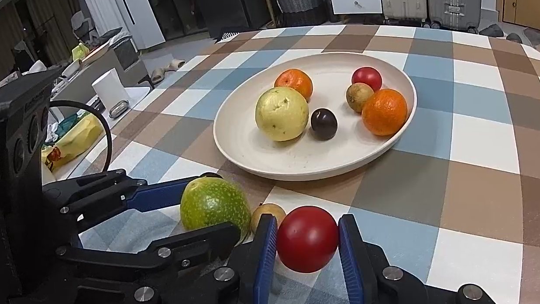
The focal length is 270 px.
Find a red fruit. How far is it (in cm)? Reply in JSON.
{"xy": [308, 238], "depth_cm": 11.2}
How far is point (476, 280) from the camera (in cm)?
13.5
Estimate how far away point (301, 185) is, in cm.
22.7
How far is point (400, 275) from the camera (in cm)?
7.6
